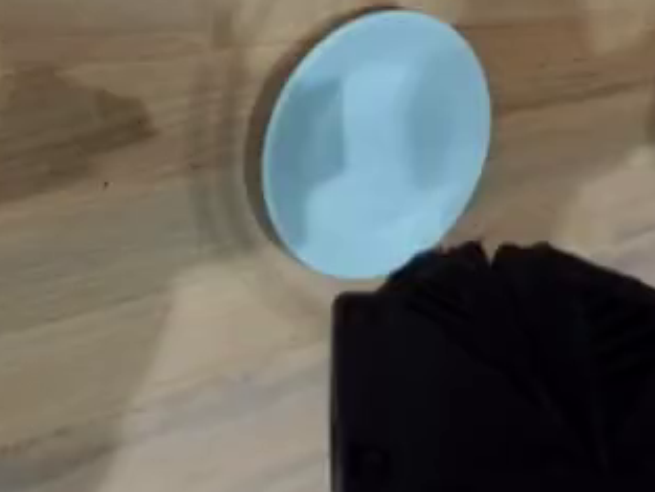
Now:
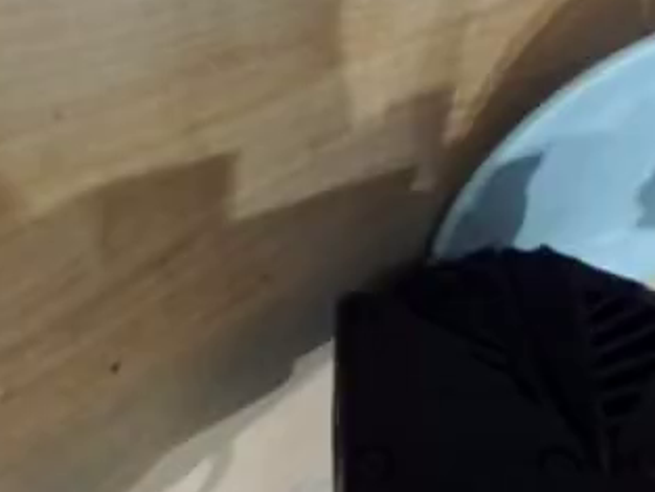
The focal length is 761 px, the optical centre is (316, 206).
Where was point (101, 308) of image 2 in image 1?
[98, 142]
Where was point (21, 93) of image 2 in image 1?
[65, 19]
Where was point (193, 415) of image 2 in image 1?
[155, 249]
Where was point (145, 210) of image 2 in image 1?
[120, 94]
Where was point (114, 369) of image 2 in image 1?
[105, 186]
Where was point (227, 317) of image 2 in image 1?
[171, 182]
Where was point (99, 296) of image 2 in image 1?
[97, 133]
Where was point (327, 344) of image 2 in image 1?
[249, 243]
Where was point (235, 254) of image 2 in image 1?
[172, 141]
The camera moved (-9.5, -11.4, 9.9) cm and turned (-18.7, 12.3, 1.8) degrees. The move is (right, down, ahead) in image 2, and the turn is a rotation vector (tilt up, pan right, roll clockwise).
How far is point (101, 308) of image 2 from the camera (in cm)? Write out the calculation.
Match in image 1: (98, 142)
Lens distortion: small
Without the rotation = (98, 142) rotated by (18.7, -12.3, -1.8) degrees = (-132, -135)
Shift in y = -135 − 308 = -443 px
Pixels from centre = -135 − 206 = -341 px
Depth = (focal length × move down − pixels from centre × move ahead) / shift = (761 × (-11.4) − (-341) × 9.9) / (-443) = (-8675.4 − (-3375.9)) / (-443) = -5299.5 / (-443) = 12.0 cm
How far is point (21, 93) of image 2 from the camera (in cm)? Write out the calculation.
Match in image 1: (65, 19)
Lens distortion: small
Without the rotation = (65, 19) rotated by (18.7, -12.3, -1.8) degrees = (-208, -308)
Shift in y = -308 − 93 = -401 px
Pixels from centre = -308 − 206 = -514 px
Depth = (focal length × move down − pixels from centre × move ahead) / shift = (761 × (-11.4) − (-514) × 9.9) / (-401) = (-8675.4 − (-5088.6)) / (-401) = -3586.8 / (-401) = 8.9 cm
